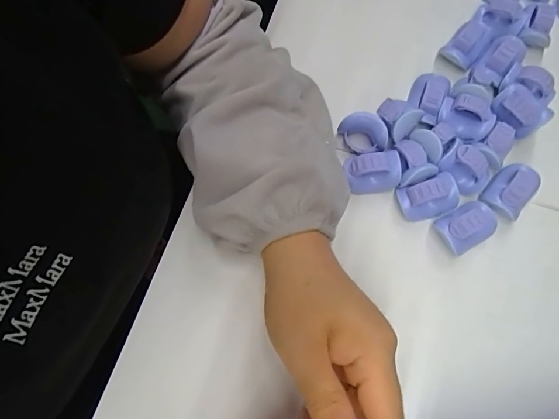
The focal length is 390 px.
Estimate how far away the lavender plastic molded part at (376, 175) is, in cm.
29.9
